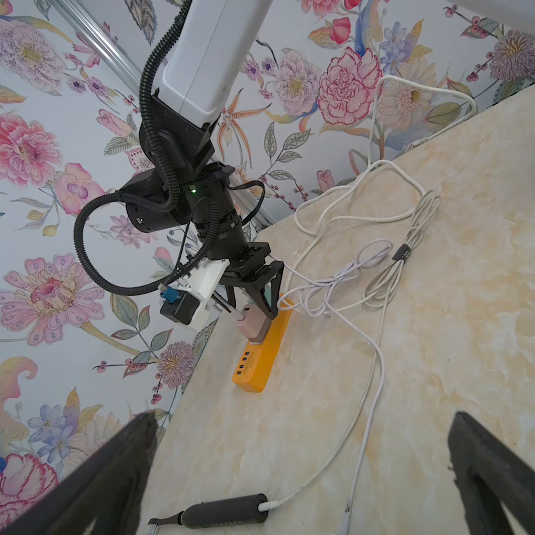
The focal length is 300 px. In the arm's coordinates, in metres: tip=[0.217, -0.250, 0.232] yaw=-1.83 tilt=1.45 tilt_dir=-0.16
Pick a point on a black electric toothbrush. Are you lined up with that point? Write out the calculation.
Black electric toothbrush: pixel (225, 508)
Where the gripper would land, going straight down: below the picture
Gap right in the picture: about -0.270 m
Gap up in the picture: about 0.074 m
Picture right, in the arm's axes = (cos(yaw), sin(yaw)) = (cos(-1.83), sin(-1.83)) = (-0.256, -0.967)
Picture up, in the arm's axes = (-sin(yaw), cos(yaw)) = (0.967, -0.256)
Move = gap right * picture right + gap up * picture up = -0.270 * (-0.256, -0.967) + 0.074 * (0.967, -0.256) = (0.141, 0.242) m
Target = tip + move = (0.217, -0.250) + (0.141, 0.242) = (0.358, -0.008) m
Length of the move = sqrt(0.141^2 + 0.242^2) = 0.280 m
Lined up (within 0.02 m)? 0.280 >= 0.02, so no
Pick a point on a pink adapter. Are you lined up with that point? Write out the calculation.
Pink adapter: pixel (250, 324)
Where the gripper would land, going straight down: below the picture
Gap right in the picture: about -0.220 m
Gap up in the picture: about 0.274 m
Picture right, in the arm's axes = (cos(yaw), sin(yaw)) = (cos(-1.83), sin(-1.83)) = (-0.256, -0.967)
Picture up, in the arm's axes = (-sin(yaw), cos(yaw)) = (0.967, -0.256)
Move = gap right * picture right + gap up * picture up = -0.220 * (-0.256, -0.967) + 0.274 * (0.967, -0.256) = (0.321, 0.143) m
Target = tip + move = (0.217, -0.250) + (0.321, 0.143) = (0.538, -0.107) m
Length of the move = sqrt(0.321^2 + 0.143^2) = 0.351 m
Lined up (within 0.02 m)? 0.351 >= 0.02, so no
